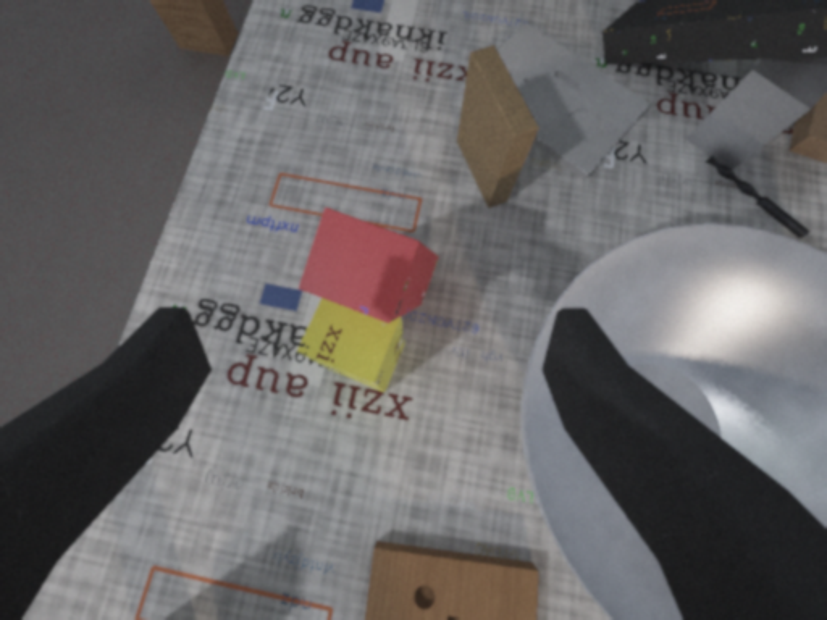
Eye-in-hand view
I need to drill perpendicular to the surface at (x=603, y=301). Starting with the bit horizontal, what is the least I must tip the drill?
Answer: 40 degrees
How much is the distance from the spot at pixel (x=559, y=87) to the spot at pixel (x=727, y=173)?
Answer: 0.157 m
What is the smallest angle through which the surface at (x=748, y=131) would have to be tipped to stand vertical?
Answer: 0 degrees
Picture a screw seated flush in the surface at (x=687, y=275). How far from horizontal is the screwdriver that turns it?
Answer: 38 degrees
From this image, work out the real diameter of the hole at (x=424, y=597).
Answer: 0.013 m
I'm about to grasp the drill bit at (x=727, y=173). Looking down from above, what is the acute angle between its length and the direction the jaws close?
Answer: 48 degrees
